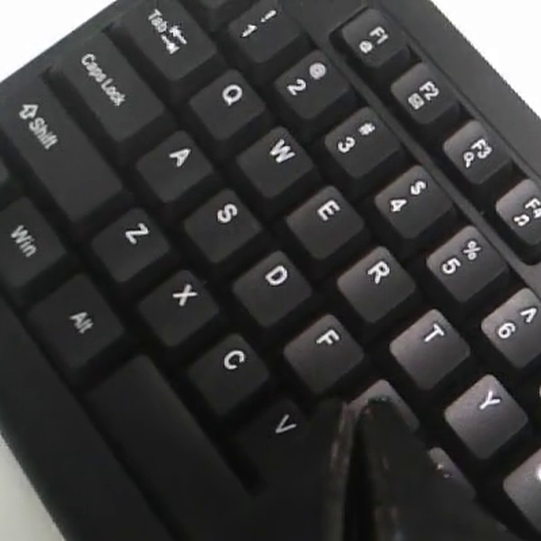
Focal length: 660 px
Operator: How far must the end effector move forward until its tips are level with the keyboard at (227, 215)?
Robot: 2.1 in.
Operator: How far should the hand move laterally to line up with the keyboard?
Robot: Left: 1.1 in.
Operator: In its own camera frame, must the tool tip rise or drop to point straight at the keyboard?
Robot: Up.
